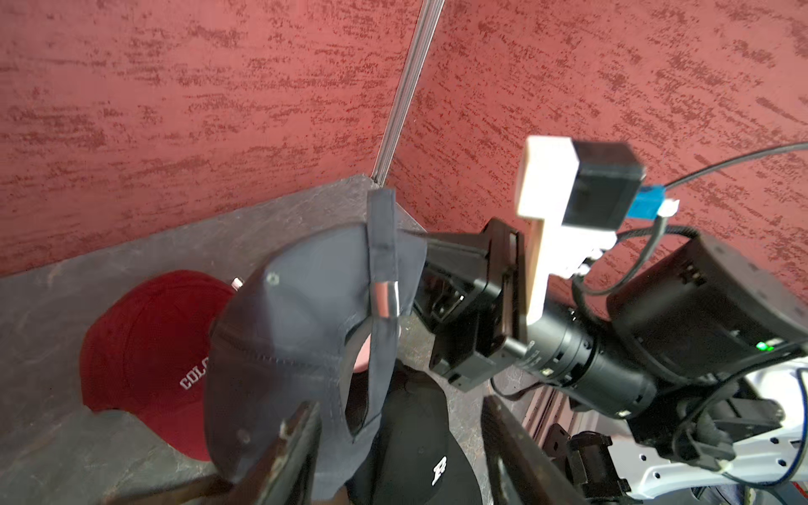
Work out how far the gripper fingertips are from the dark grey fabric baseball cap at (332, 288). Answer in cm. Tell me briefly.
=> 7.6 centimetres.
how to center the jaws on the strap at (383, 256)? left or right, up or down, how much
Answer in cm. Answer in a sentence.
=> Jog 1.0 centimetres to the left and 1.0 centimetres up.
I'm aiming for the red cap at (147, 344): left or right from here? Tell me briefly.
=> Left for the red cap at (147, 344).
